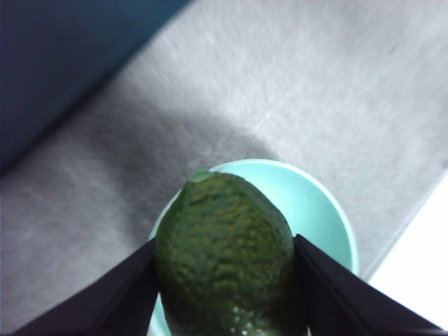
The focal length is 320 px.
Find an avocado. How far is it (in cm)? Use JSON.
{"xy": [226, 265], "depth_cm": 9.0}
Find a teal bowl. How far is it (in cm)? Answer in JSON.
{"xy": [313, 213], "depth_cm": 20.3}
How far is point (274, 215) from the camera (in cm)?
11.0
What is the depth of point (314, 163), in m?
0.25
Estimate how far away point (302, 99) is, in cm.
24.8
